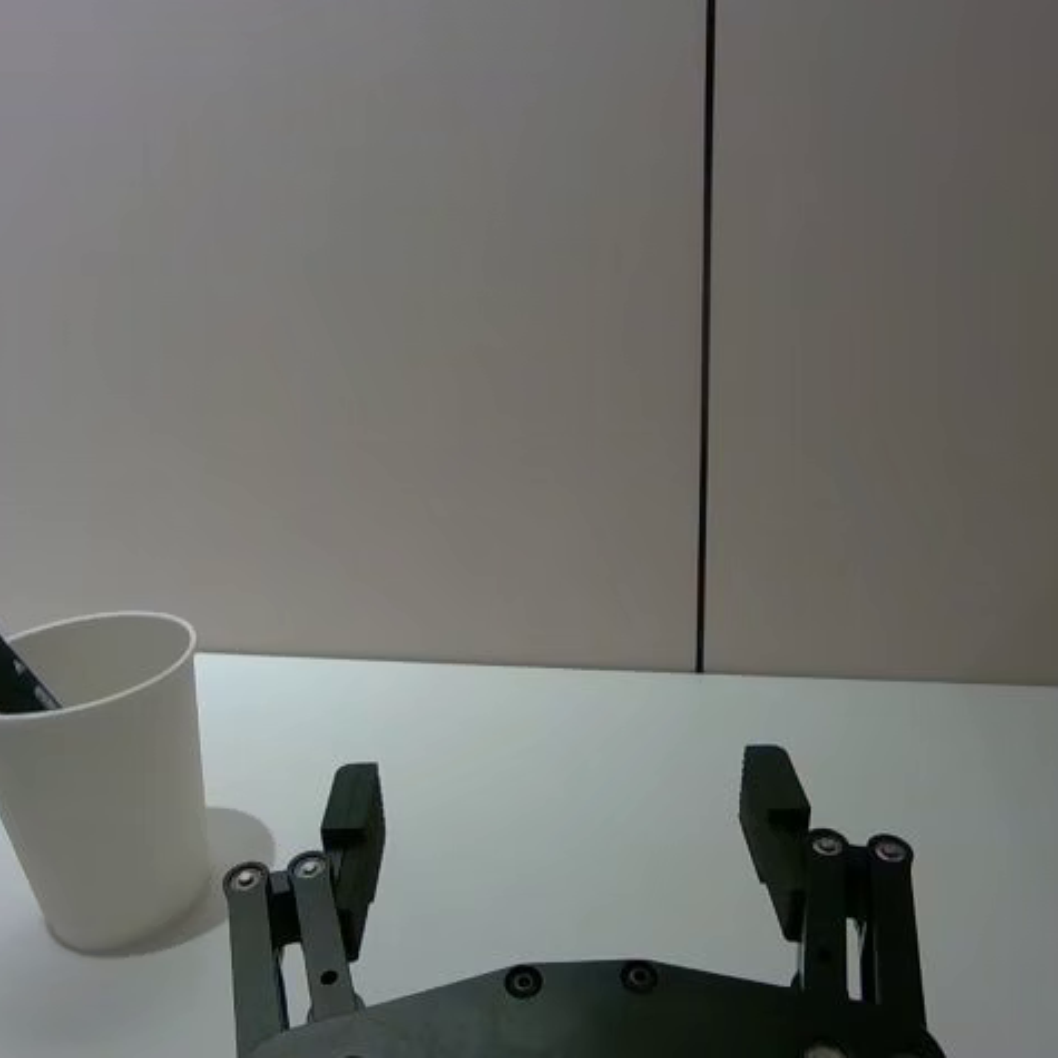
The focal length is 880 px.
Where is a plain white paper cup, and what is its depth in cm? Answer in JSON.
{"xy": [92, 780], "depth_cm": 30.9}
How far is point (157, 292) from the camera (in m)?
0.506
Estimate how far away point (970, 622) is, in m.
0.510
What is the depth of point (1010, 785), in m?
0.439
